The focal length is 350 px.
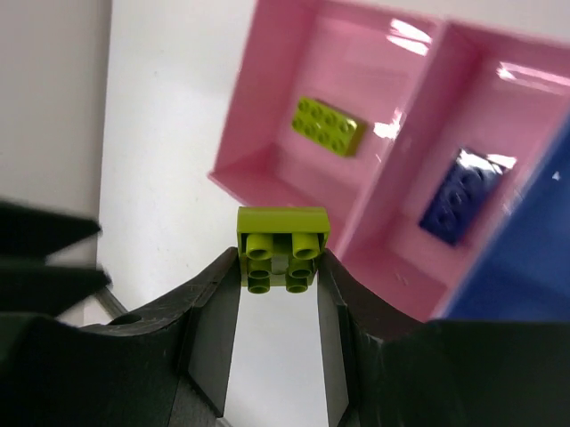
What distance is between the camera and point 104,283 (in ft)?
0.629

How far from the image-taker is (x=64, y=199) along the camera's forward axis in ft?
2.067

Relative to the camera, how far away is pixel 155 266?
0.544m

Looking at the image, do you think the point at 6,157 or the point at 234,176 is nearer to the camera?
the point at 234,176

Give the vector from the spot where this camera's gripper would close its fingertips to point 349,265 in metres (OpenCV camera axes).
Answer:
(0.046, 0.019, 0.096)

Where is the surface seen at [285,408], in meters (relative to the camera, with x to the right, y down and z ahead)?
(-0.008, 0.224, 0.392)

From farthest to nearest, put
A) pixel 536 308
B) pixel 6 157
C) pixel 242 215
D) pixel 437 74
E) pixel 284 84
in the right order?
1. pixel 6 157
2. pixel 284 84
3. pixel 536 308
4. pixel 437 74
5. pixel 242 215

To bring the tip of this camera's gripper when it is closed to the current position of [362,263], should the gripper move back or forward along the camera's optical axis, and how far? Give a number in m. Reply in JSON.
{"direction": "forward", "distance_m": 0.106}

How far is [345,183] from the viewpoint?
311mm

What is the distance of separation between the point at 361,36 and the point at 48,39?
50.8 centimetres

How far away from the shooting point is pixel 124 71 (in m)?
0.547

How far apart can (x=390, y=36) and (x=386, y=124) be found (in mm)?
67

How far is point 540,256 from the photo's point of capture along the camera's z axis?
224mm

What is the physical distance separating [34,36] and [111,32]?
4.17 inches

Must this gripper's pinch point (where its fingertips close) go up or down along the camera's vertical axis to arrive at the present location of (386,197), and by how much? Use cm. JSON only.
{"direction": "up", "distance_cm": 2.8}

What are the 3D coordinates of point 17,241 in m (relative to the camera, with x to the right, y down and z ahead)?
(-0.173, 0.019, 0.217)

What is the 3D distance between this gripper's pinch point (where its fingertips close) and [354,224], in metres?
0.097

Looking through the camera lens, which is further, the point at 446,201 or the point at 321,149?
the point at 321,149

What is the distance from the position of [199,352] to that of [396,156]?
0.585 feet

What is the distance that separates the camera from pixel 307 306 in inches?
14.02

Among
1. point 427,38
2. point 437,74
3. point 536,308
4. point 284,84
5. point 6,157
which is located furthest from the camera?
point 6,157

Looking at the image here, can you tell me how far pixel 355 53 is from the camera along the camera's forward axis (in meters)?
0.292

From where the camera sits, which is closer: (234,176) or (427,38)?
(427,38)

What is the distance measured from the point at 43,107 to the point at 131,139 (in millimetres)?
154

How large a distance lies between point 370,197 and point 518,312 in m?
0.129

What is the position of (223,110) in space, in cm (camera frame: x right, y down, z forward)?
(-8.2, -11.7, 40.8)

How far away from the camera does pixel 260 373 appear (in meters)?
0.412
